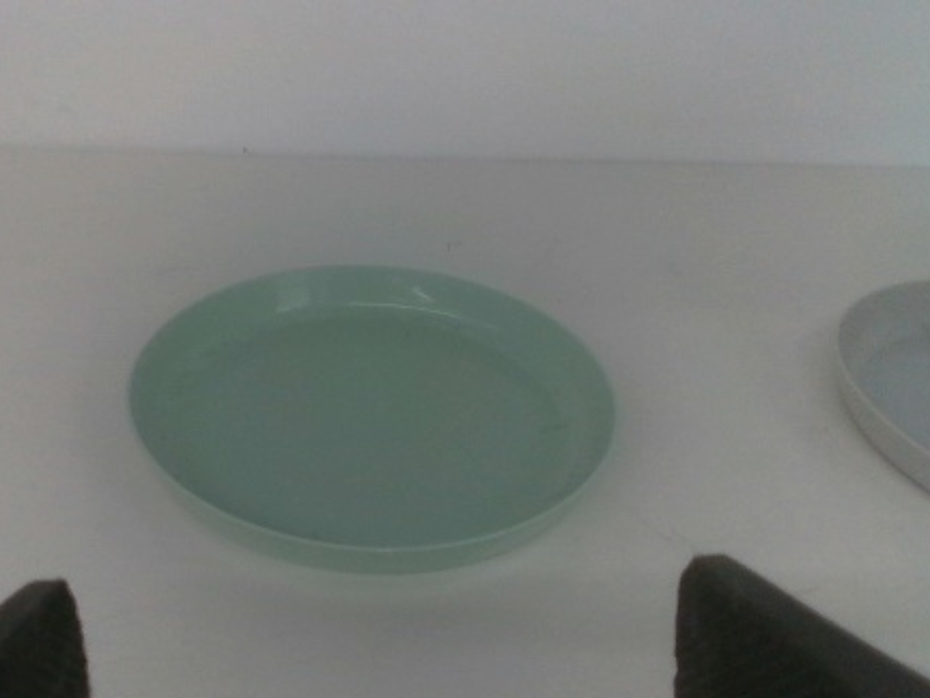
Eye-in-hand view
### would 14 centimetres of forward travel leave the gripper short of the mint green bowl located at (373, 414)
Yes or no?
yes

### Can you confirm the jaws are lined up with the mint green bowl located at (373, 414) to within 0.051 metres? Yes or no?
no

